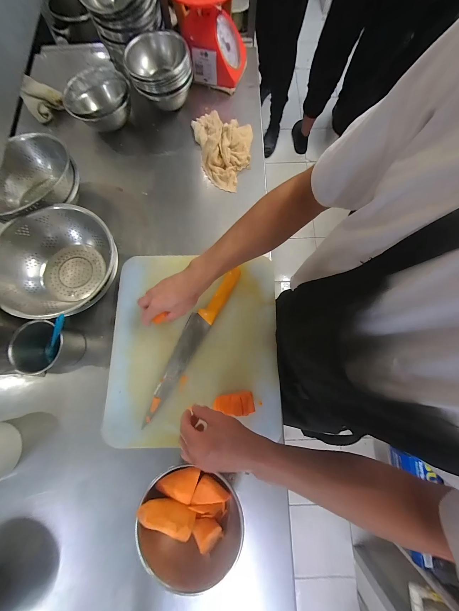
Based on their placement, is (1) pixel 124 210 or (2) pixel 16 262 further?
(1) pixel 124 210

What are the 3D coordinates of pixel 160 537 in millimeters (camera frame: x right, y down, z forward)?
(-116, 392, 370)

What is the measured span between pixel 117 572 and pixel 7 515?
0.818ft

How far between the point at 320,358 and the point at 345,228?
6.81 inches

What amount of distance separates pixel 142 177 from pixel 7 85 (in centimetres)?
149.5

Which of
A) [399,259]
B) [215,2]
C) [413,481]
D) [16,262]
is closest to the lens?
[399,259]

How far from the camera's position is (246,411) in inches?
15.66

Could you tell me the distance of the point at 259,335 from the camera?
1.477ft

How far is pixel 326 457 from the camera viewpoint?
1.006 feet

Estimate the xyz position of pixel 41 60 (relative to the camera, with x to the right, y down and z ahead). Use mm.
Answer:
(-598, -780, 697)

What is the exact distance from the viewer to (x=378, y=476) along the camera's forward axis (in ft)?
0.937

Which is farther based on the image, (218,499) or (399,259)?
(218,499)

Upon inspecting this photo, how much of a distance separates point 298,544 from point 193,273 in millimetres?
1671

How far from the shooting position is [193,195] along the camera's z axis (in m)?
0.585

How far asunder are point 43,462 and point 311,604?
5.258 feet

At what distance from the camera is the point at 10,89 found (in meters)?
1.256

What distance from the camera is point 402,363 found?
19.3cm

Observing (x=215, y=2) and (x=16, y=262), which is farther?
(x=215, y=2)

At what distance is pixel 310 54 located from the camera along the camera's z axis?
6.292 feet

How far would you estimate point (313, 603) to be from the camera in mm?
1127

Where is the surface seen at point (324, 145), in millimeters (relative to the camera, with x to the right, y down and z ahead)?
(692, -1165, 1600)

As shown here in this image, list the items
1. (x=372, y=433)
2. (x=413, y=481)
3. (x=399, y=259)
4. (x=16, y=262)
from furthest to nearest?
(x=16, y=262) > (x=413, y=481) > (x=372, y=433) > (x=399, y=259)

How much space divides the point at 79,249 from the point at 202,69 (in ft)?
1.967
